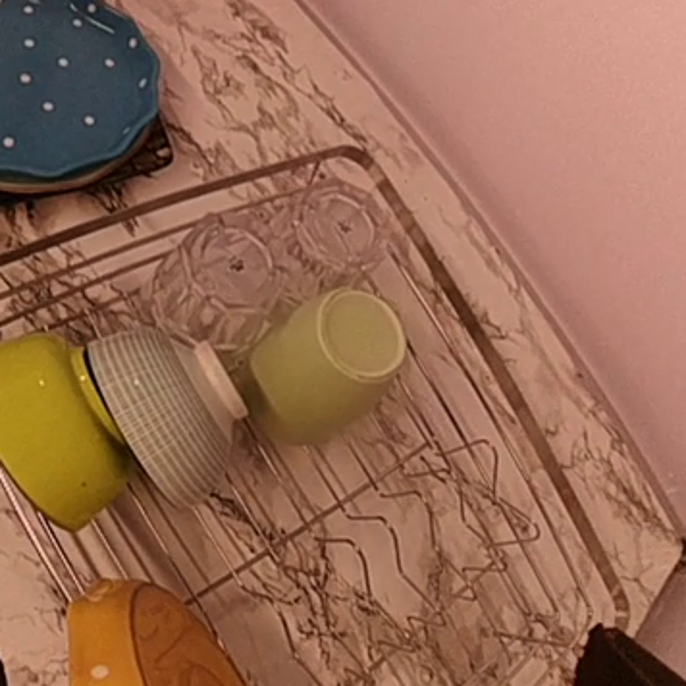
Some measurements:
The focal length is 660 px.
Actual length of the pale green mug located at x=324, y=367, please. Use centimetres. About 10.9 cm, I think.
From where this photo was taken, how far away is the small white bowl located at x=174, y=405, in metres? Close to 0.326 m.
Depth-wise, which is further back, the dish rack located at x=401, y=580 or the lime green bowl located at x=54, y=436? The dish rack.
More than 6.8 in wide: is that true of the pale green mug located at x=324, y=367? No
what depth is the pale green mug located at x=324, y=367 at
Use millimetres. Roughly 357 mm.
